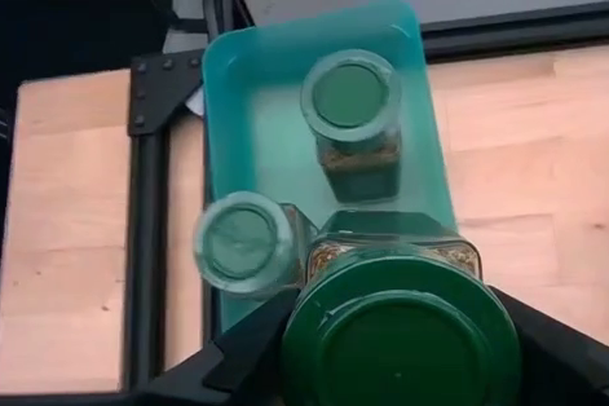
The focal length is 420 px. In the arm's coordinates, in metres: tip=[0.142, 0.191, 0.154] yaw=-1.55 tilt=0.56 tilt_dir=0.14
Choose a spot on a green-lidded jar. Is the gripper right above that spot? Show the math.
Green-lidded jar: pixel (402, 354)
Spot straight below the gripper: (379, 309)
Offset right in the image ~ 0.004 m
Offset up in the image ~ -0.009 m
Image right, in the arm's axes = (cos(yaw), sin(yaw)) = (cos(-1.55), sin(-1.55)) = (0.021, -1.000)
Image up, in the arm's axes = (-sin(yaw), cos(yaw)) = (1.000, 0.021)
Move = offset right * image right + offset up * image up = 0.004 * (0.021, -1.000) + (-0.009) * (1.000, 0.021) = (-0.009, -0.004) m
New position = tip + move = (0.142, 0.191) + (-0.009, -0.004) = (0.133, 0.187) m
Length of the move = sqrt((-0.009)**2 + (-0.004)**2) = 0.010 m
Lined up (within 0.02 m)? 0.010 < 0.02, so yes
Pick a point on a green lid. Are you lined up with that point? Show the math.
Green lid: pixel (351, 91)
Spot straight below the gripper: (379, 309)
Offset right in the image ~ -0.009 m
Offset up in the image ~ 0.095 m
Image right, in the arm's axes = (cos(yaw), sin(yaw)) = (cos(-1.55), sin(-1.55)) = (0.021, -1.000)
Image up, in the arm's axes = (-sin(yaw), cos(yaw)) = (1.000, 0.021)
Move = offset right * image right + offset up * image up = -0.009 * (0.021, -1.000) + 0.095 * (1.000, 0.021) = (0.095, 0.011) m
New position = tip + move = (0.142, 0.191) + (0.095, 0.011) = (0.237, 0.202) m
Length of the move = sqrt(0.095**2 + 0.011**2) = 0.096 m
Lined up (within 0.02 m)? 0.096 >= 0.02, so no
